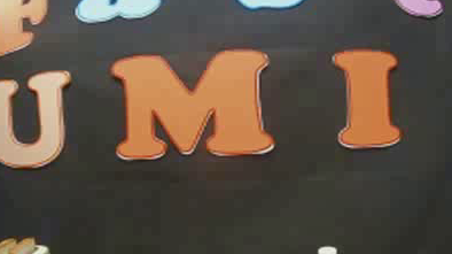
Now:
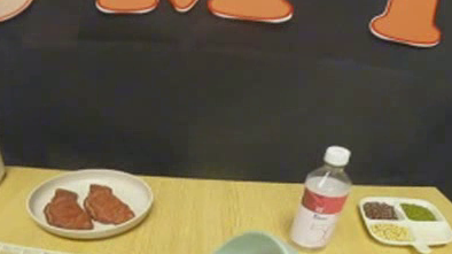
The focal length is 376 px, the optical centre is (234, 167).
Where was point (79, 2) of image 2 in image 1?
[101, 150]
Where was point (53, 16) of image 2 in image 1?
[81, 161]
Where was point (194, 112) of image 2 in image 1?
[213, 232]
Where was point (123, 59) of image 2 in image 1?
[148, 196]
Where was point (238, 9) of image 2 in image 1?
[230, 147]
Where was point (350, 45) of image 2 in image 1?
[327, 158]
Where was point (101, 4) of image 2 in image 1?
[120, 152]
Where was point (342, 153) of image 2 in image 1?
[330, 250]
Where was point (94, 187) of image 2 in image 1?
out of view
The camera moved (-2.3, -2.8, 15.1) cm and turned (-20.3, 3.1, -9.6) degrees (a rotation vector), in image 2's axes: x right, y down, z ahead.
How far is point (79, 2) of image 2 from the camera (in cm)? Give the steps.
Match in image 1: (101, 150)
Lens distortion: too large to triangulate
Depth ~ 58.3 cm
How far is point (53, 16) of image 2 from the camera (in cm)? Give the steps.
Match in image 1: (81, 161)
Lens distortion: too large to triangulate
Depth ~ 59.3 cm
